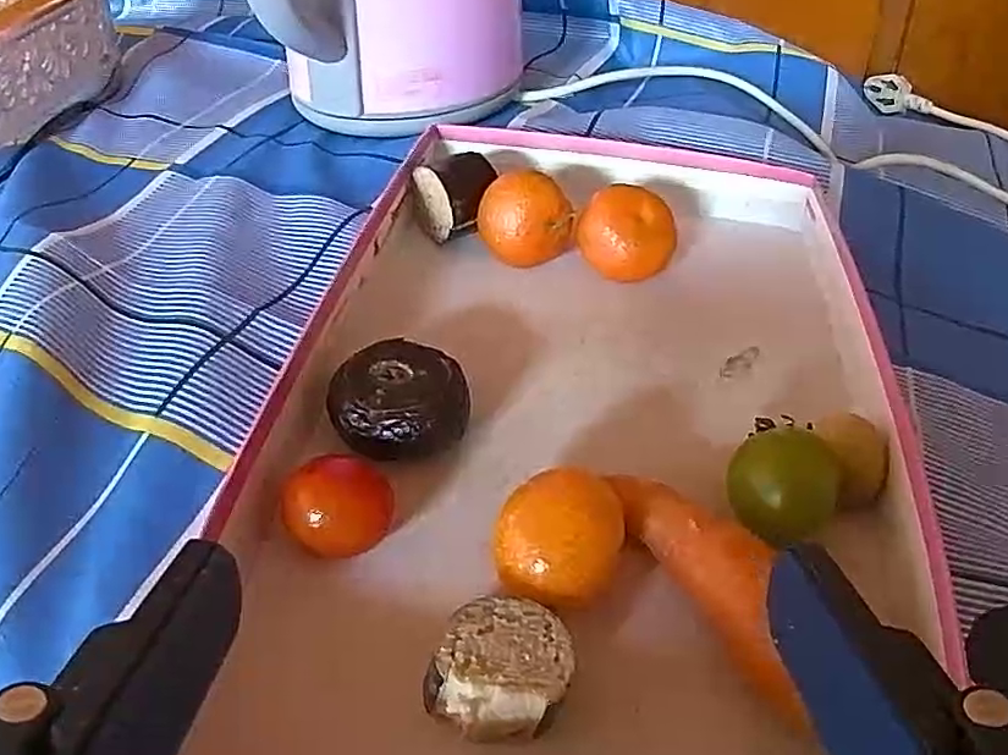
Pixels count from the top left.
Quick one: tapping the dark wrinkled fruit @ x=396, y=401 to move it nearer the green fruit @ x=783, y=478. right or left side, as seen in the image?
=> left
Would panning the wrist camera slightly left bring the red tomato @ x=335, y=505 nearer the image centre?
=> yes
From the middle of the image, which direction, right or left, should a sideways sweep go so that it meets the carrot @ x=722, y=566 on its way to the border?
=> right
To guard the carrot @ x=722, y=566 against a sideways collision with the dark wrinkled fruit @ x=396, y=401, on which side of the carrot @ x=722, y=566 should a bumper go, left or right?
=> left
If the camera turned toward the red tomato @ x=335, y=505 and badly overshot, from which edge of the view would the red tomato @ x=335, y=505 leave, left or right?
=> right
